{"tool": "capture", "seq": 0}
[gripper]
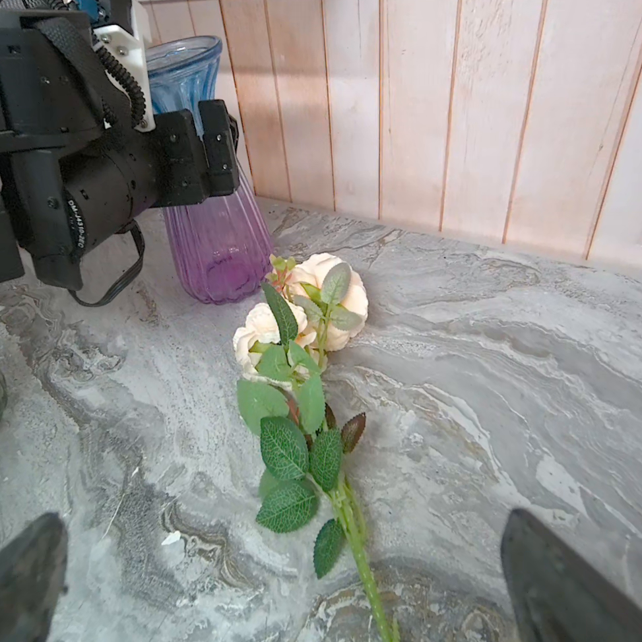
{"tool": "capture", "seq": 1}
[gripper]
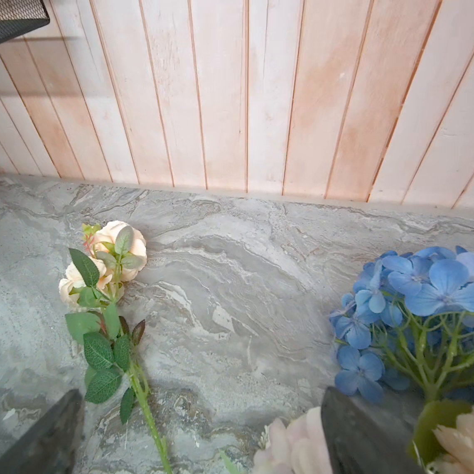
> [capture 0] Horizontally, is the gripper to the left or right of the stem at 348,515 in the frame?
left
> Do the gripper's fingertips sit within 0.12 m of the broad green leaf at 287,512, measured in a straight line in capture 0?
no
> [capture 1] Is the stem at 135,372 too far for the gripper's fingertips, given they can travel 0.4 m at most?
no
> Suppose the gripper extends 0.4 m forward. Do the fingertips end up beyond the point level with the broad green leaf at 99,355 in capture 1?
yes
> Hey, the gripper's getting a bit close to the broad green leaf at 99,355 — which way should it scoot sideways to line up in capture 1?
left
